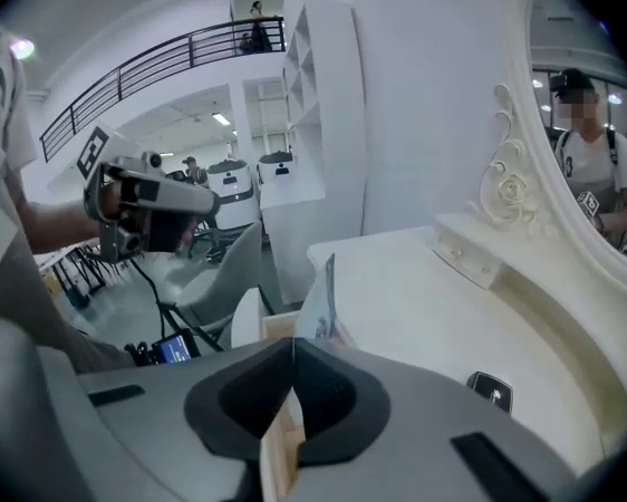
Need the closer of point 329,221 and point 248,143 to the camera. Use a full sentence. Depth-wise, of point 329,221 and point 248,143, the nearer is point 329,221.
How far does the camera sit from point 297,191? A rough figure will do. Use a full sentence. The distance from the camera to point 297,191 is 1134 millimeters.
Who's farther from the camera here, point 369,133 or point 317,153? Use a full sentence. From the camera's viewpoint, the farther of point 369,133 and point 317,153 is point 317,153.
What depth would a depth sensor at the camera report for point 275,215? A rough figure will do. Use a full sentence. The distance between the lens and point 275,215 is 906 millimeters.
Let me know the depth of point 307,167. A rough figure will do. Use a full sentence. From where the picture was taken, point 307,167 is about 1413 millimeters away.
